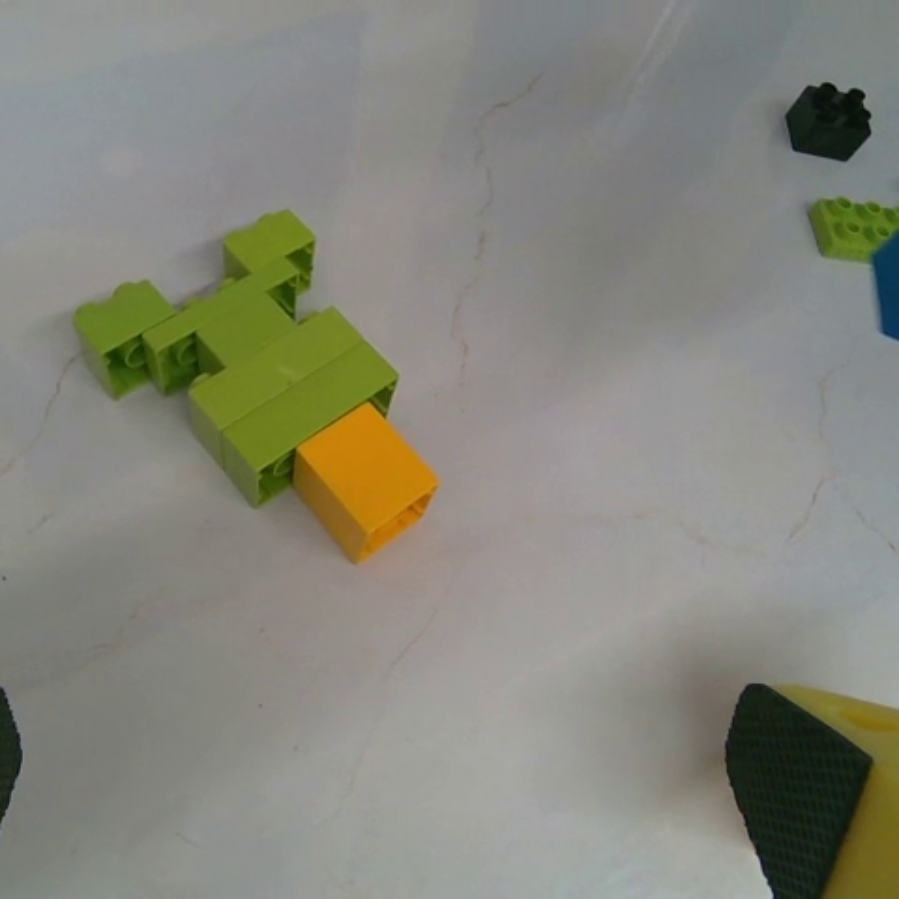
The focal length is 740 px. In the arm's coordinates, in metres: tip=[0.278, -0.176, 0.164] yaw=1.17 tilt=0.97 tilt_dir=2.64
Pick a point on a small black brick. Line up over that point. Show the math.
Small black brick: at (828, 118)
Going straight down, the gripper lands at: (303, 804)
Gap right in the picture ≈ 0.264 m
Gap up in the picture ≈ 0.325 m
Picture right, in the arm's axes = (cos(yaw), sin(yaw)) = (cos(1.17), sin(1.17)) = (0.390, 0.921)
Picture up, in the arm's axes = (-sin(yaw), cos(yaw)) = (-0.921, 0.390)
Move = gap right × picture right + gap up × picture up = 0.264 × (0.390, 0.921) + 0.325 × (-0.921, 0.390) = (-0.196, 0.370) m
Target = tip + move = (0.278, -0.176) + (-0.196, 0.370) = (0.082, 0.194) m
Distance to move = √((-0.196)² + 0.370²) = 0.419 m
Lined up before moving (within 0.02 m)? 0.419 ≥ 0.02, so no
